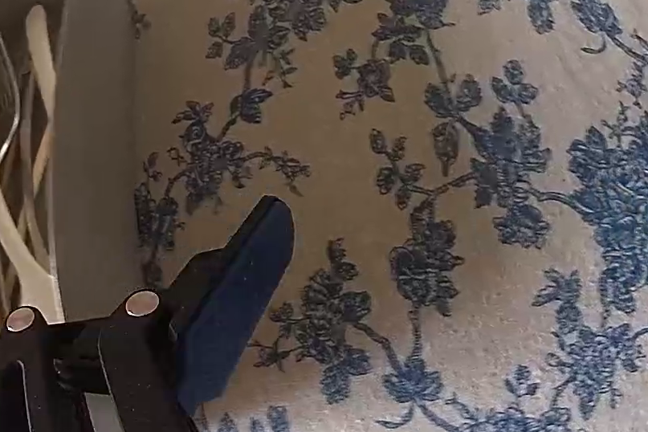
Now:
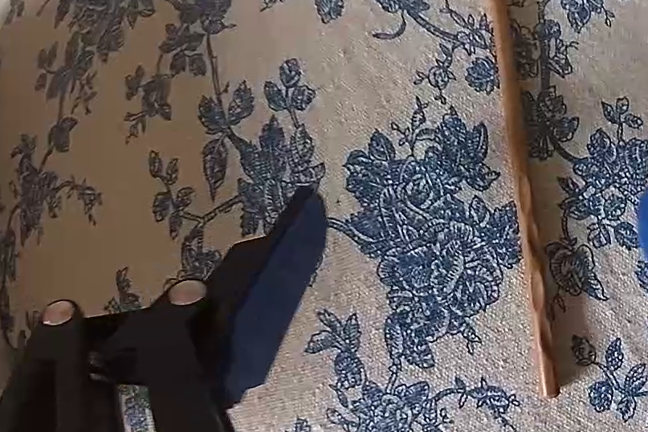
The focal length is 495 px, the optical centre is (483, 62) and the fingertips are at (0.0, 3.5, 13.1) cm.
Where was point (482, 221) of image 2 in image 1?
out of view
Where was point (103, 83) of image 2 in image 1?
[305, 60]
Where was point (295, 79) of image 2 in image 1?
[518, 77]
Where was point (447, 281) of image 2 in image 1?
[646, 243]
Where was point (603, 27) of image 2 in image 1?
out of view
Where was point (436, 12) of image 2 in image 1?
[627, 36]
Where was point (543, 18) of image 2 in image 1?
out of view
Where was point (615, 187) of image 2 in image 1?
out of view
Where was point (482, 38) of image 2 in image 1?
out of view
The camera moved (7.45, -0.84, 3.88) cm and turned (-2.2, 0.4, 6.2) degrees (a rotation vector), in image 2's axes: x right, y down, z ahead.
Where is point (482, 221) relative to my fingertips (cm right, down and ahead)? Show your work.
Same point in image 1: out of view, so can't triangulate
Depth by eye ≈ 13.6 cm
Right of the camera = (x − centre x) × depth / focal length = (482 − 483) × 13.6 / 495 = 0.0 cm
Down from the camera = (y − centre y) × depth / focal length = (221 − 62) × 13.6 / 495 = 4.4 cm
From the fingertips = (right, down, depth) − fingertips = (0.0, 4.4, 13.6) − (0.0, 3.5, 13.1) = (0.0, 0.9, 0.5) cm
Between the fingers? maybe
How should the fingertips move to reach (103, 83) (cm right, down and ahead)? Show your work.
Same point in image 1: (305, 60)
Lens distortion: too large to triangulate
Depth by eye ≈ 15.0 cm
Right of the camera ≈ -14.7 cm
Down from the camera ≈ 0.8 cm
From the fingertips = (right, down, depth) − fingertips = (-14.7, 0.8, 15.0) − (0.0, 3.5, 13.1) = (-14.7, -2.7, 1.9) cm
Between the fingers? no
